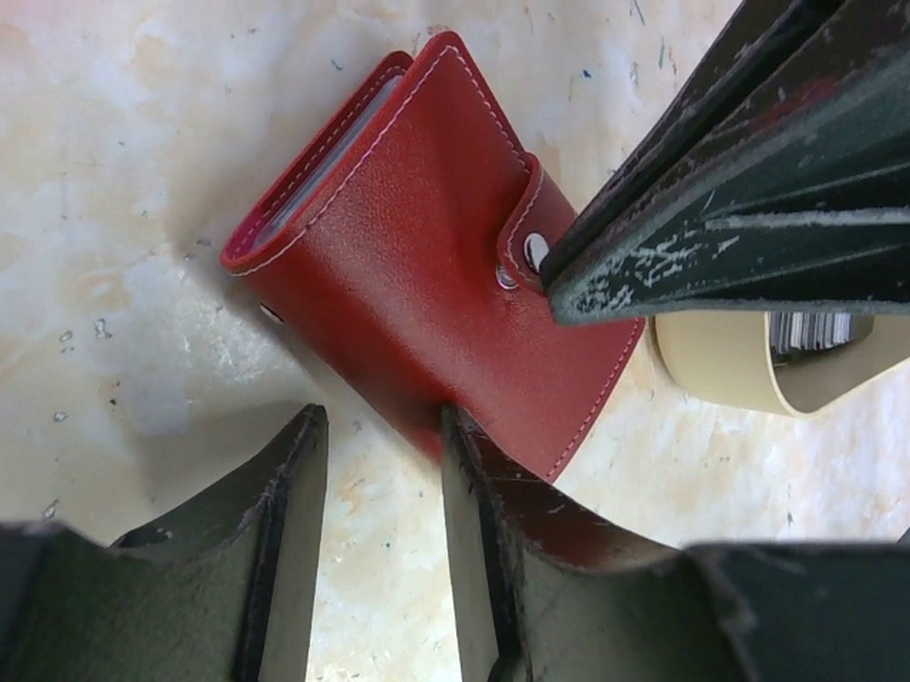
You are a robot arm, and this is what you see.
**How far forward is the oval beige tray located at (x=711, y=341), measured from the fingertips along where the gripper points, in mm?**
51 mm

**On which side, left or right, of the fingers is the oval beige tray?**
Right

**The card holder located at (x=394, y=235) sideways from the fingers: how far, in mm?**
3 mm to the right

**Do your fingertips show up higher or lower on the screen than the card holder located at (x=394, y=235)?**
Lower

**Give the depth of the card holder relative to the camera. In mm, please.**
130 mm

